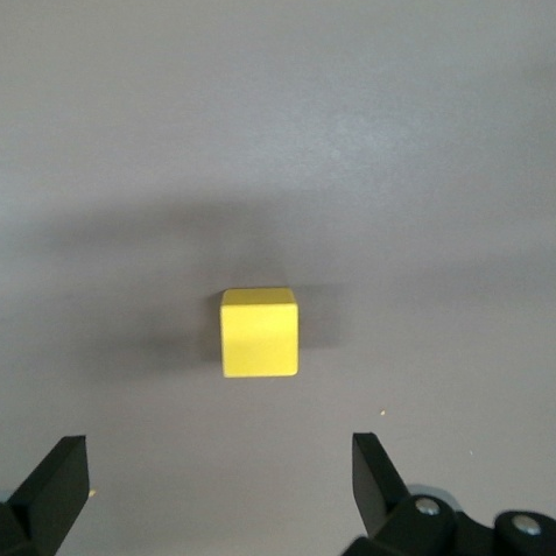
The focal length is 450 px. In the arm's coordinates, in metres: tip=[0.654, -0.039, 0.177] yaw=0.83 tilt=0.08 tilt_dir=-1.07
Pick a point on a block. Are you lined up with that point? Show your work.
Block: at (259, 331)
Where the gripper would land: (236, 332)
Error right in the image ≈ 0.015 m
Error up in the image ≈ 0.000 m
Image right, in the arm's axes = (cos(yaw), sin(yaw)) = (cos(0.83), sin(0.83)) = (0.675, 0.738)
Image up, in the arm's axes = (-sin(yaw), cos(yaw)) = (-0.738, 0.675)
Move = error right × image right + error up × image up = 0.015 × (0.675, 0.738) + 0.000 × (-0.738, 0.675) = (0.010, 0.011) m
Target = tip + move = (0.654, -0.039) + (0.010, 0.011) = (0.664, -0.028) m
Length of the move = √(0.010² + 0.011²) = 0.015 m
Lined up (within 0.02 m)? 0.015 < 0.02, so yes
